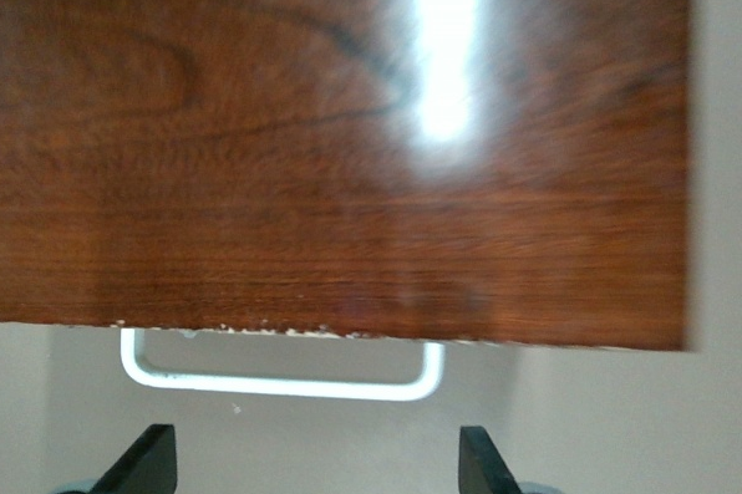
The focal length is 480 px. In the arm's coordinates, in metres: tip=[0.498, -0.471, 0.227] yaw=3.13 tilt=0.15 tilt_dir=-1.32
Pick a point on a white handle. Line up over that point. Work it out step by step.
White handle: pixel (137, 366)
Spot straight below the gripper: (347, 360)
Offset right in the picture ≈ -0.179 m
Offset up in the picture ≈ -0.003 m
Picture right, in the arm's axes = (cos(yaw), sin(yaw)) = (cos(3.13), sin(3.13)) = (-1.000, 0.012)
Picture up, in the arm's axes = (-sin(yaw), cos(yaw)) = (-0.012, -1.000)
Move = offset right × picture right + offset up × picture up = -0.179 × (-1.000, 0.012) + (-0.003) × (-0.012, -1.000) = (0.179, 0.001) m
New position = tip + move = (0.498, -0.471) + (0.179, 0.001) = (0.677, -0.470) m
Length of the move = √(0.179² + 0.001²) = 0.179 m
Lined up before the move (within 0.02 m)? 0.179 ≥ 0.02, so no
